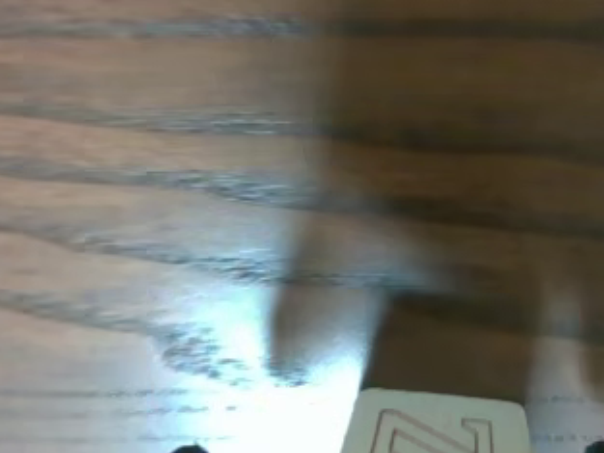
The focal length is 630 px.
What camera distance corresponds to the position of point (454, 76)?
9.5 centimetres

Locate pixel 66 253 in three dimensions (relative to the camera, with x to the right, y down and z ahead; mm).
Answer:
(-41, 5, 118)

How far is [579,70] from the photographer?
0.296ft

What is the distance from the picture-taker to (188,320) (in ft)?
0.381

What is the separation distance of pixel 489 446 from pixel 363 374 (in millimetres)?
26

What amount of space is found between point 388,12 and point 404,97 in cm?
1.3

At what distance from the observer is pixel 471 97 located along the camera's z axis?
0.311 ft

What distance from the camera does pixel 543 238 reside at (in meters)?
0.097

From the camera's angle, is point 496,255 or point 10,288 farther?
point 10,288

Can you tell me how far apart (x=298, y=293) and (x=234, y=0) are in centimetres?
4.8

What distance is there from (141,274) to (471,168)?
61mm

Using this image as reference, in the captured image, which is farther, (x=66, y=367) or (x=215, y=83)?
(x=66, y=367)

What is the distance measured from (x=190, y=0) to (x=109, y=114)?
0.076 ft

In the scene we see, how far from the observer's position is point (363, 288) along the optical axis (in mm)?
107

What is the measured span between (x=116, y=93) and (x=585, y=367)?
3.58 inches

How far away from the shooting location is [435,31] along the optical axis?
9.4cm

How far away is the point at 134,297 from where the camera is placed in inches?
4.63

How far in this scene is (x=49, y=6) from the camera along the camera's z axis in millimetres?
108

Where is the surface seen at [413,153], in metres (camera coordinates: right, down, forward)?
(0.018, -0.012, 0.099)

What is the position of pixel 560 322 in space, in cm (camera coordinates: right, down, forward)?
(4.3, 1.6, 10.0)
